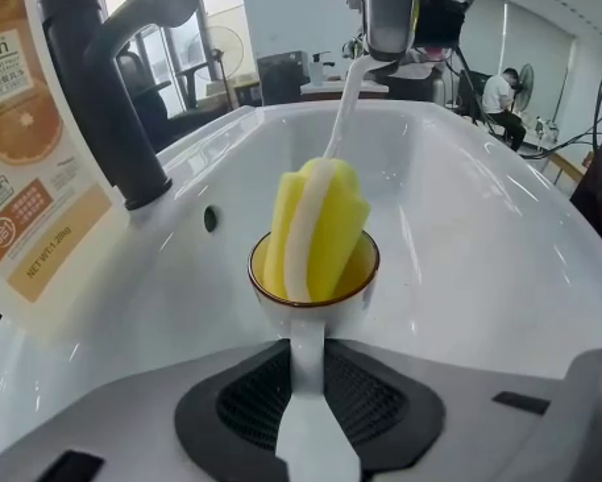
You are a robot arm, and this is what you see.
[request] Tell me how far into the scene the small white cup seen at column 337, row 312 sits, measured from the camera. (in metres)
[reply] Around 0.105 metres
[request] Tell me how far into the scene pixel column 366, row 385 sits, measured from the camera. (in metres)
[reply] Around 0.067 metres
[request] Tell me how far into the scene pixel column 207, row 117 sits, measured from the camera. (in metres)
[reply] Around 0.886 metres
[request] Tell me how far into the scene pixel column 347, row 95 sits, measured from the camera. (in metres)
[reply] Around 0.103 metres
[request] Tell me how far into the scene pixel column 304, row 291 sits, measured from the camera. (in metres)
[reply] Around 0.105 metres
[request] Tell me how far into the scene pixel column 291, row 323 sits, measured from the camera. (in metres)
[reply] Around 0.105 metres
